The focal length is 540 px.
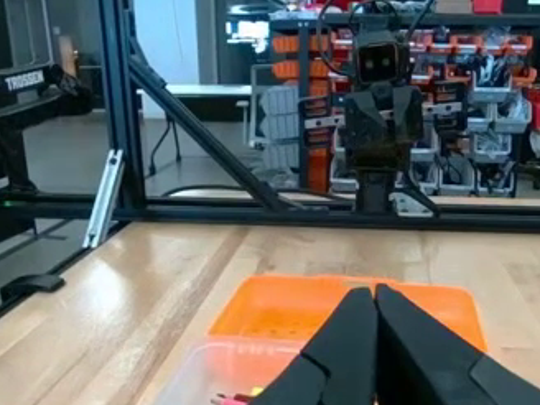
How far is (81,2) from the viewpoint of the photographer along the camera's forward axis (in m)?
4.639

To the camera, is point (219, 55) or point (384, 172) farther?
point (219, 55)

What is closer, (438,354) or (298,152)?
(438,354)

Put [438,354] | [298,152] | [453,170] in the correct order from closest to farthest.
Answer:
1. [438,354]
2. [453,170]
3. [298,152]

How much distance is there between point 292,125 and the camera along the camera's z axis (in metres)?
2.832

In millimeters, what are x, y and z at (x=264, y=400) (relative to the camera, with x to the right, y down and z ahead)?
(-1, 23, 61)

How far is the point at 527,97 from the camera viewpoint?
215.0 centimetres

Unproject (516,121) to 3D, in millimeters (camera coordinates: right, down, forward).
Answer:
(990, -328, 2054)

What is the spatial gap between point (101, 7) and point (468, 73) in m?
1.743

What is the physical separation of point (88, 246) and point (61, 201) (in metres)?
0.178

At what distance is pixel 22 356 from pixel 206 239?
299 millimetres

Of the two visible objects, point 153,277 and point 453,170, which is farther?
point 453,170

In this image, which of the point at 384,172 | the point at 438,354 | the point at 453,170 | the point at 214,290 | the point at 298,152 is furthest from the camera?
the point at 298,152

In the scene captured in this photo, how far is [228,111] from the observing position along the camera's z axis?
14.202 ft

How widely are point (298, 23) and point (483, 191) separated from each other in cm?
122.6

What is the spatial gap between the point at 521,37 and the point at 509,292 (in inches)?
73.76

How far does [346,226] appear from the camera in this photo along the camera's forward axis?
0.743 m

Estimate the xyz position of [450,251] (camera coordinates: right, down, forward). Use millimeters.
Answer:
(227, 61, 649)

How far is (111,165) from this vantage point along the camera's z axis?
0.763 m

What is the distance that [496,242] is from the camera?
666 mm

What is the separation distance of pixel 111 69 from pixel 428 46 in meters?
1.689

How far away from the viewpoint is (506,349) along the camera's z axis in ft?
1.410

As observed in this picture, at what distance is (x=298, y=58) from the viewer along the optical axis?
2694 millimetres
